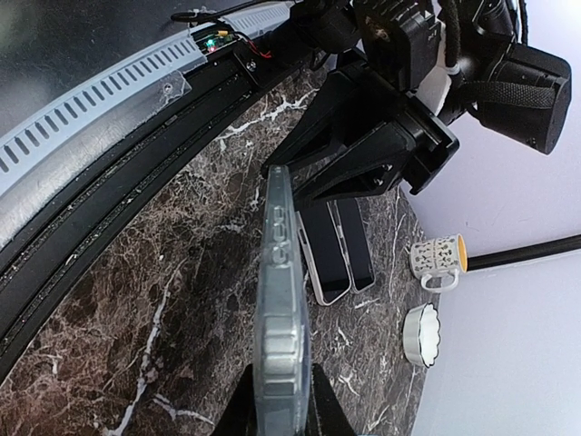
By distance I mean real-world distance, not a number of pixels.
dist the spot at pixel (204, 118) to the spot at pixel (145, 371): 10.3 inches.
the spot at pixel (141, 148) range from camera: 10.4 inches.
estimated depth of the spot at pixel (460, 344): 26.3 inches.
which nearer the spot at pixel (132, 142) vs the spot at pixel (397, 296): The spot at pixel (132, 142).
